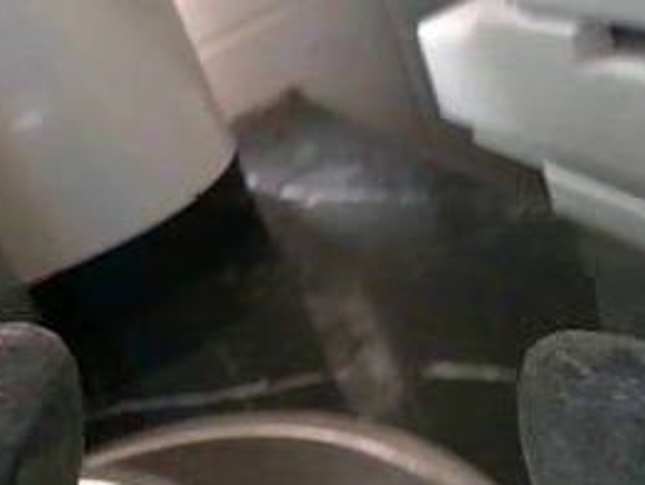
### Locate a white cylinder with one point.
<43, 95>

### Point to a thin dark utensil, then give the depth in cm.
Not in this picture

